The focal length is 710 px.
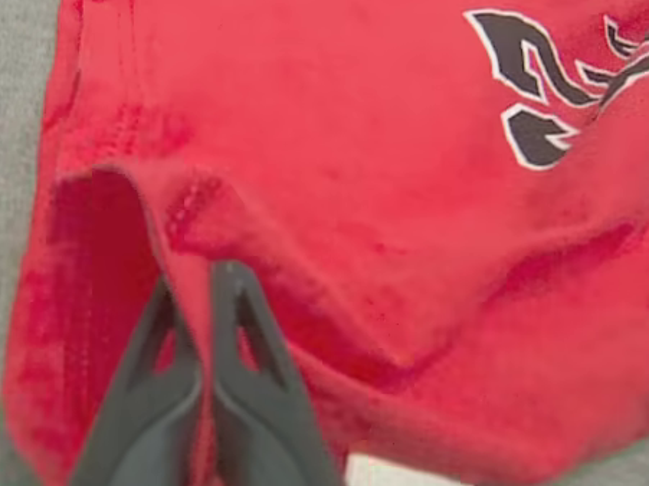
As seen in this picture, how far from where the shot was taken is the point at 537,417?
165 mm

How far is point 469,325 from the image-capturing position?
0.569 feet

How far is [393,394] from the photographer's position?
14.8 cm

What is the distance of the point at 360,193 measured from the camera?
196 millimetres

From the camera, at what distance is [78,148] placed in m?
0.164

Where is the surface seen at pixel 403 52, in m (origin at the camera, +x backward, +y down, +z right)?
(-0.254, -0.067, 0.027)

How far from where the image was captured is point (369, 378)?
0.482 ft

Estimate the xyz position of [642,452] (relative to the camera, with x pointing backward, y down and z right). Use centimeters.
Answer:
(-18.3, 5.0, 7.5)

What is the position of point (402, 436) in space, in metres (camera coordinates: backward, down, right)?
(-0.139, 0.037, 0.014)

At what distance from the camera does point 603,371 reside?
0.178 metres

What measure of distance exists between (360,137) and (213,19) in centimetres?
6.9

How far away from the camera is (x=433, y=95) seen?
239 millimetres

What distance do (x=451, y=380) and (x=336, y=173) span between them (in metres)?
0.066

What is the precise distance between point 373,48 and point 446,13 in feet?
0.152

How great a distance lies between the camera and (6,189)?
15.9 cm
